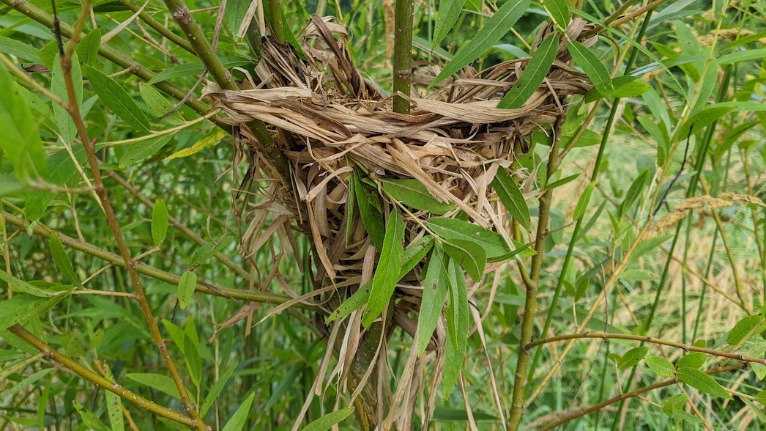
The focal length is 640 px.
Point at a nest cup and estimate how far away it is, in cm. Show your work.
Pixel: (387, 152)
Opposite edges: (262, 173), (589, 89)
Apparent size = √((589 − 262)² + (173 − 89)²) = 338 px
Real size ≈ 16.3 cm
Depth = focal length × real size ÷ apparent size = 640 × 16.3 ÷ 338 = 30.9 cm
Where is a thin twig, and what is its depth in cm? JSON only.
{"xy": [617, 400], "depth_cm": 33.4}
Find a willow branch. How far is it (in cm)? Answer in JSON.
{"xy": [532, 300], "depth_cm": 36.9}
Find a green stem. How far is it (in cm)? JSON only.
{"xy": [591, 180], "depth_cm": 36.3}
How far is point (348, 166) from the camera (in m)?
0.298
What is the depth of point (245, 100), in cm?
28.5
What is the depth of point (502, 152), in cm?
32.2
